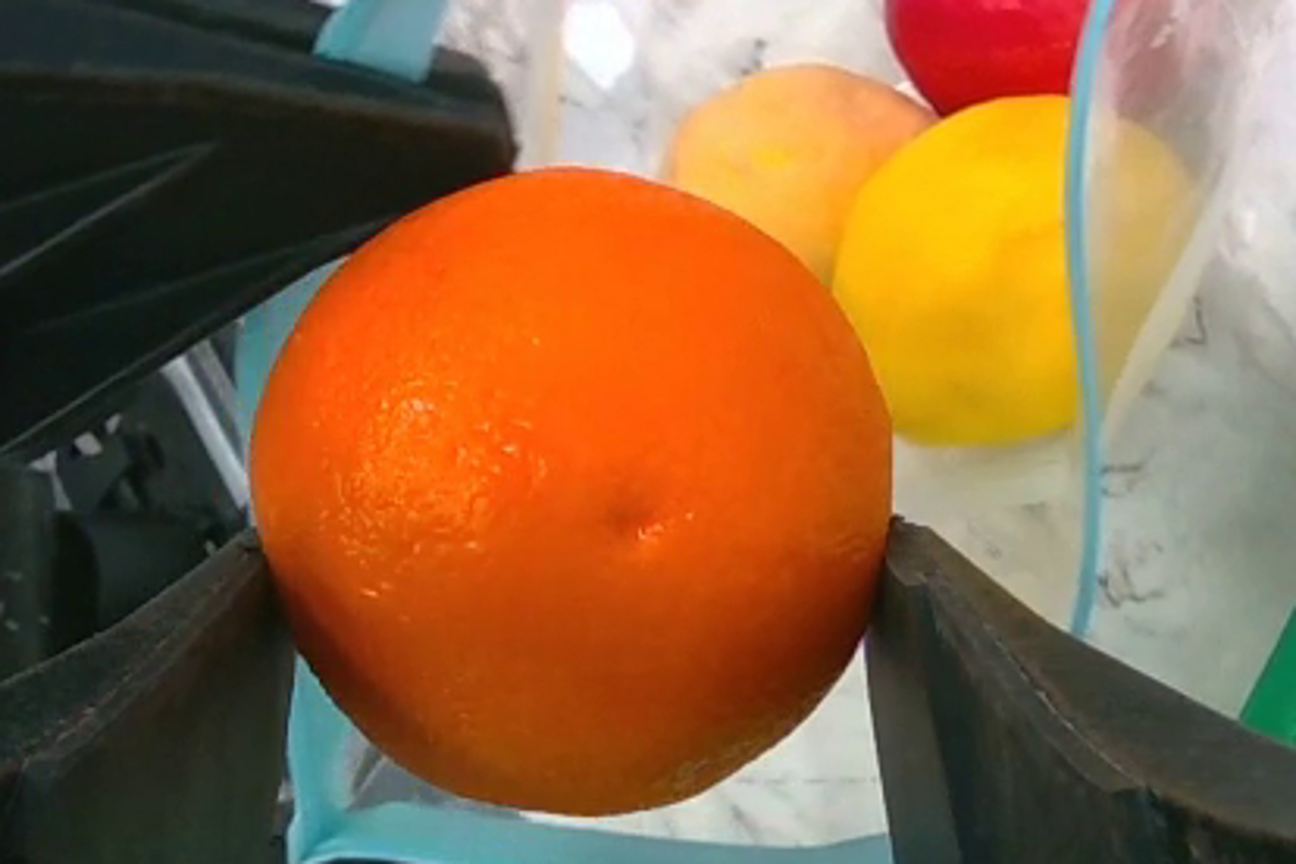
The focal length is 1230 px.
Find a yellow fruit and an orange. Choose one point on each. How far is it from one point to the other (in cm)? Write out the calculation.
Yellow fruit: pixel (781, 148), depth ≈ 28.8 cm
Orange: pixel (571, 449), depth ≈ 11.5 cm
Difference in the image plane ≈ 7.3 cm
Depth difference = 28.8 - 11.5 = 17.3 cm
Total distance = √(difference in the image plane² + depth difference²) = √(7.3² + 17.3²) = 18.8 cm
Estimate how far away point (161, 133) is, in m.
0.131
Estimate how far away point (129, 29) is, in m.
0.125
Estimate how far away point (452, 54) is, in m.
0.150
